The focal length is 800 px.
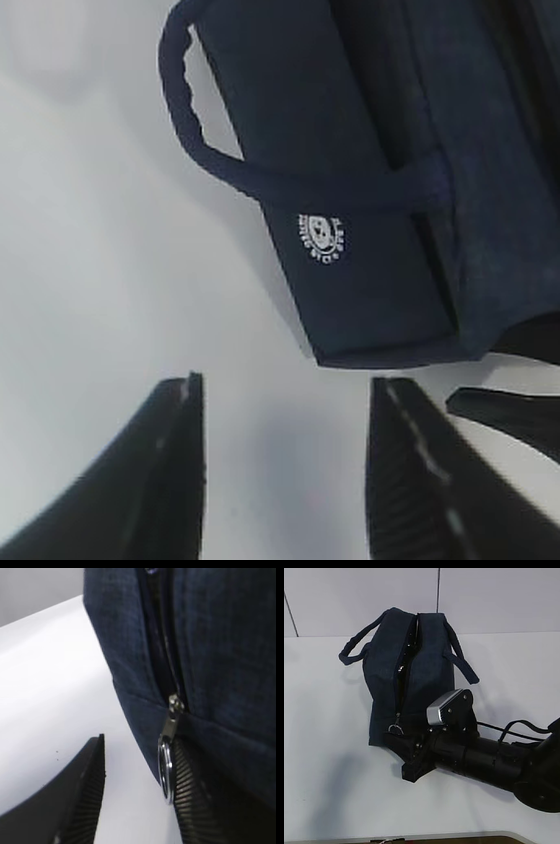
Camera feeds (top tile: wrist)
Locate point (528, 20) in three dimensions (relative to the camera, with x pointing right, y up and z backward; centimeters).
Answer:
(9.1, 9.5, -28.9)

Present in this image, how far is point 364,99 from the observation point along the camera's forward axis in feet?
0.979

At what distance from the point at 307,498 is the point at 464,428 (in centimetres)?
9.9

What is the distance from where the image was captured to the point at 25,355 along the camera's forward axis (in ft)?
1.297

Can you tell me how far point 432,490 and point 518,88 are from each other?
0.779 feet

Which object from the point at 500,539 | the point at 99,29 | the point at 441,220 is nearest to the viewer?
the point at 500,539

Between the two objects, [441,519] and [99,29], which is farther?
[99,29]

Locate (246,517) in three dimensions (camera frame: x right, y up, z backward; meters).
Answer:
(-0.017, -0.119, -0.415)

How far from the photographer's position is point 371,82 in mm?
294

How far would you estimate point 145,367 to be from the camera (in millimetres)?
408

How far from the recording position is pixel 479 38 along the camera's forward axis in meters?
0.290

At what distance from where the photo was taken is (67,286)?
40.3cm

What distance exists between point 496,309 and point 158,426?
0.215 metres

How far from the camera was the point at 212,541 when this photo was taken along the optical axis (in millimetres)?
409

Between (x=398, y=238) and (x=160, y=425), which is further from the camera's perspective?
(x=398, y=238)

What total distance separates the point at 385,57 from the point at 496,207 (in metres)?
0.068

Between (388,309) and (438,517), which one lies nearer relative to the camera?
(438,517)

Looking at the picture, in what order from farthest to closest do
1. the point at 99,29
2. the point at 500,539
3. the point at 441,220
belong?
the point at 99,29
the point at 441,220
the point at 500,539

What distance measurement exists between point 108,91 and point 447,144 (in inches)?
8.31

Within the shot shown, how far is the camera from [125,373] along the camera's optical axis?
1.330 feet

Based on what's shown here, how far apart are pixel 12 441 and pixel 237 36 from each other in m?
0.218

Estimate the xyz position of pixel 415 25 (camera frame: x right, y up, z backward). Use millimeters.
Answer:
(49, 91, -282)

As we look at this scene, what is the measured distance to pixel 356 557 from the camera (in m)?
0.428
